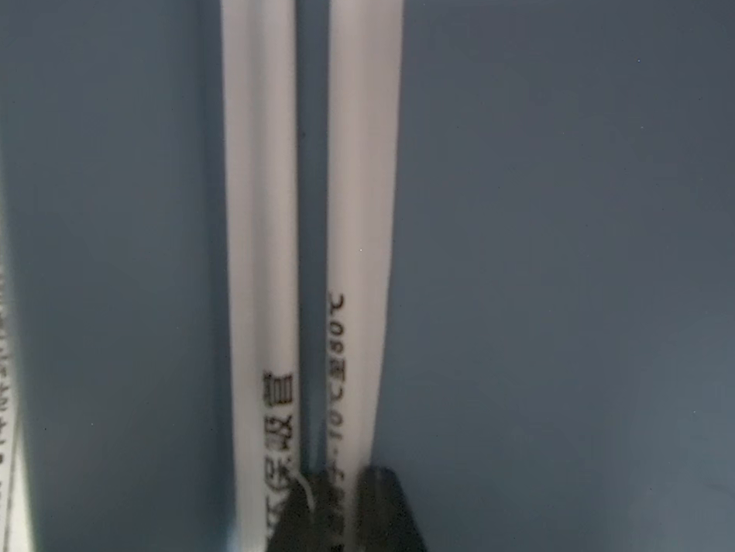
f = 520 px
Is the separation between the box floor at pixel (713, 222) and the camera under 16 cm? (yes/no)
Yes.
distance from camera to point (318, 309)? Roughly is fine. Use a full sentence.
Point (318, 309) has a depth from the camera of 9 cm.
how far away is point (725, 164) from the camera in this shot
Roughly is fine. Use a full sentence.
The distance from the camera to point (725, 164) is 8 cm.
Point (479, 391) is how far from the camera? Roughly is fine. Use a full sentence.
Point (479, 391) sits 9 cm from the camera.
